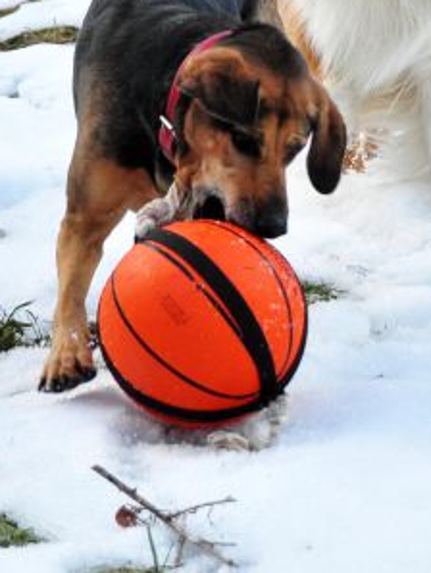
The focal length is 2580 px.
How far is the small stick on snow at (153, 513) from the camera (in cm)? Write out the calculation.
Endpoints: (93, 466), (233, 501)
Actual size: about 27.2 cm
Apparent size = sqrt((233 - 93)^2 + (501 - 466)^2) = 144 px
Distance = focal length * actual size / apparent size = 2580 * 27.2 / 144 = 487.3 cm
